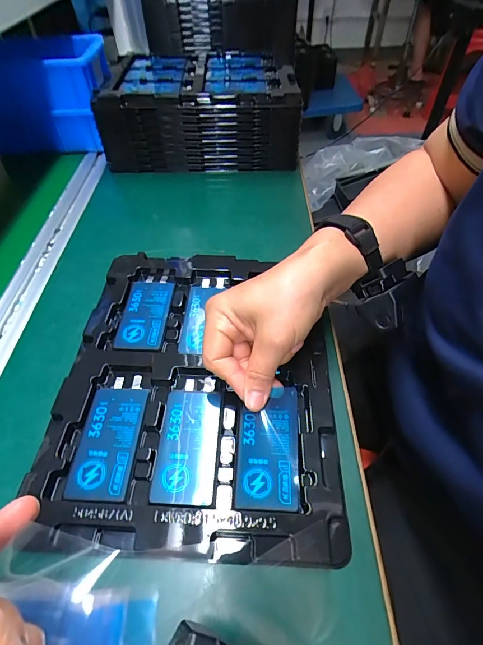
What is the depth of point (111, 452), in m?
0.262
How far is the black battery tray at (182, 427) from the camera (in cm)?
30.3
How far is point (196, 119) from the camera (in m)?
0.494
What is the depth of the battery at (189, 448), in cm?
26.2
